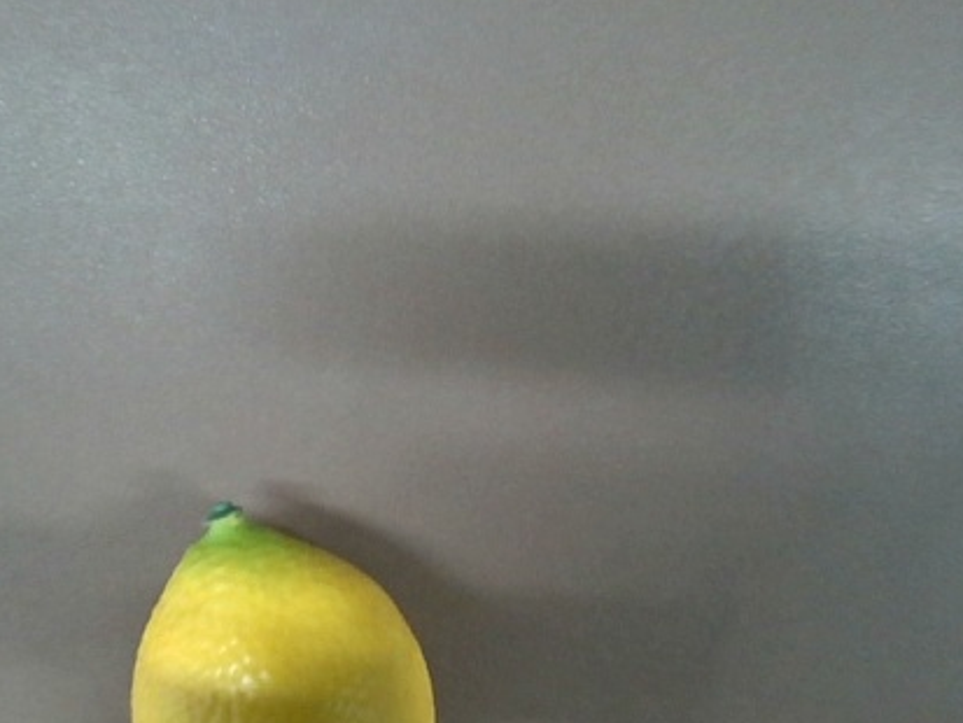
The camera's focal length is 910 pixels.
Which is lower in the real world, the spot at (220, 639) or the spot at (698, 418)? The spot at (698, 418)
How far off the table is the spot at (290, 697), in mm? ~58 millimetres
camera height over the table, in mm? ~211 millimetres
